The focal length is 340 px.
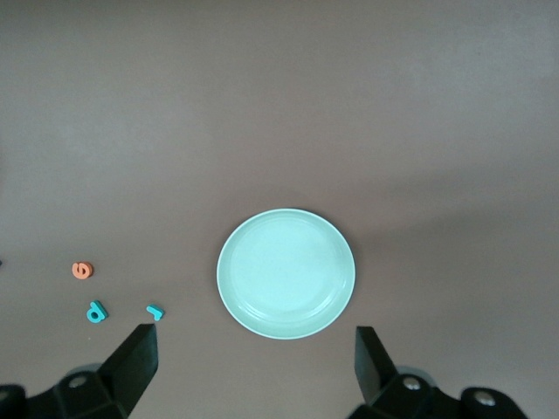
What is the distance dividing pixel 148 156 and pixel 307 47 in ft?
0.869

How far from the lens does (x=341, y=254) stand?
1.614 ft

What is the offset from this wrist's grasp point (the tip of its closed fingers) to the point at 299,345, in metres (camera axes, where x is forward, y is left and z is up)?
(0.368, -0.038, -0.153)

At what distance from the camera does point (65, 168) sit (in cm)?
47.7

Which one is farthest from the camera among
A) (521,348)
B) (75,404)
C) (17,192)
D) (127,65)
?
(521,348)

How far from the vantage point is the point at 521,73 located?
0.457 m

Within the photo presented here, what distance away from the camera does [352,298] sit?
0.518 meters

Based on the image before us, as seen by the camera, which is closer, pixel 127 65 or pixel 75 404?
pixel 75 404

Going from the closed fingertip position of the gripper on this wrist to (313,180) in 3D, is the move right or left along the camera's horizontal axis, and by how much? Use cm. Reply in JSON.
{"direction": "right", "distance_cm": 5.6}

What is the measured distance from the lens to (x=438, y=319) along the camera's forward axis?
1.721 ft

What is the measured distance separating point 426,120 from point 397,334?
12.87 inches

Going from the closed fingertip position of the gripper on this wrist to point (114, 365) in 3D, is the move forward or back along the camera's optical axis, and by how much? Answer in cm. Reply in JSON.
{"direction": "back", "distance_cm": 4.8}

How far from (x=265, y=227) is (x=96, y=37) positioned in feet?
1.121

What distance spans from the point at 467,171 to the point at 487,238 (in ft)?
0.354

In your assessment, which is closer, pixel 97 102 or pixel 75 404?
pixel 75 404

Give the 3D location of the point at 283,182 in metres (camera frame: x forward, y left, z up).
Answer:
(0.483, -0.003, 0.040)

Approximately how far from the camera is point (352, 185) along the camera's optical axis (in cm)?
48.4

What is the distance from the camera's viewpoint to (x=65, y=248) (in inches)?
19.67

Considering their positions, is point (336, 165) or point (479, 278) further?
point (479, 278)

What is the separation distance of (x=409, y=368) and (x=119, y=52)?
63.7cm

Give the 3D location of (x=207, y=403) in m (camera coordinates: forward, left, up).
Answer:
(0.553, 0.122, -0.318)

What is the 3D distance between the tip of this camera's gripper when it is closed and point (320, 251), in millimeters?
342

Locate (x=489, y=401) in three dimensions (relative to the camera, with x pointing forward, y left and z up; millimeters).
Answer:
(93, -58, -53)

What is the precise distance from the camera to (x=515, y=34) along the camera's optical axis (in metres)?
0.448

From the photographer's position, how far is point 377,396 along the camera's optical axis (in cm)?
10.4

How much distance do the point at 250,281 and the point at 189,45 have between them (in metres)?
0.340

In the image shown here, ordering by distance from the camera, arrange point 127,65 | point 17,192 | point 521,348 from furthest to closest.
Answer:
point 521,348, point 17,192, point 127,65
